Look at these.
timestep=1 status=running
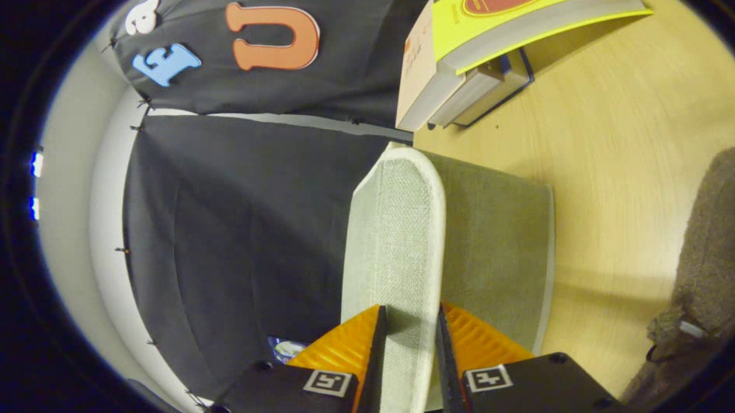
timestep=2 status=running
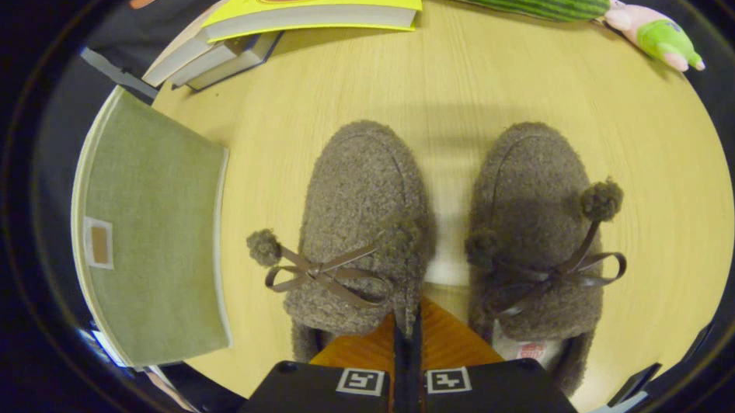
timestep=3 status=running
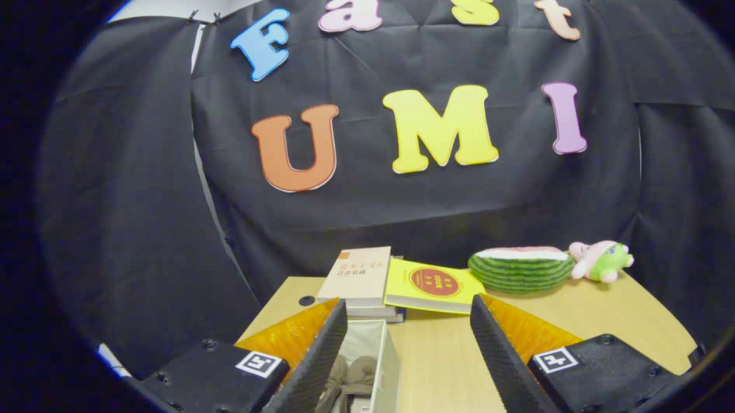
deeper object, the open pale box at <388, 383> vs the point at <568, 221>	the point at <568, 221>
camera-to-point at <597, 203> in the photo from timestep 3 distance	71.0 cm
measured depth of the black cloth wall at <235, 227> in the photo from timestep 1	91.6 cm
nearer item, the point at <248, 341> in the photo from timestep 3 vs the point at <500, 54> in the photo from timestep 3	the point at <248, 341> in the photo from timestep 3
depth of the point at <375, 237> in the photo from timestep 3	89.2 cm
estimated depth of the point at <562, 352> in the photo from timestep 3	5.5 cm
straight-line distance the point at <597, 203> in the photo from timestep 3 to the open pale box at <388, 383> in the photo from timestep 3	102.7 cm
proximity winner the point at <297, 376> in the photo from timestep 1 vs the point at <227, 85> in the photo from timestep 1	the point at <297, 376> in the photo from timestep 1
